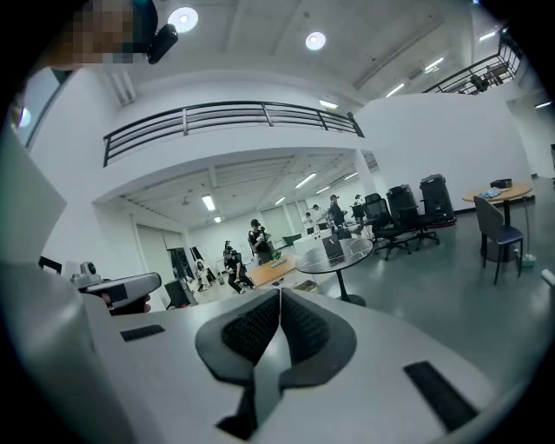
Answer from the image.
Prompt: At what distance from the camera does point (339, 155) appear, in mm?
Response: ~3751 millimetres

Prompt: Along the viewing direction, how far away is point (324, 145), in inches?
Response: ~97.9 inches

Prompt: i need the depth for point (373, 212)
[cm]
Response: ~223.5 centimetres

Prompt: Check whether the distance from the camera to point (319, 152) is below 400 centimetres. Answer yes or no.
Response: yes

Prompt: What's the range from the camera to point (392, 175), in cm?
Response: ~299.4 centimetres

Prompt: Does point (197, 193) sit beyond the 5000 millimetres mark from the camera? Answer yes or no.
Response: no

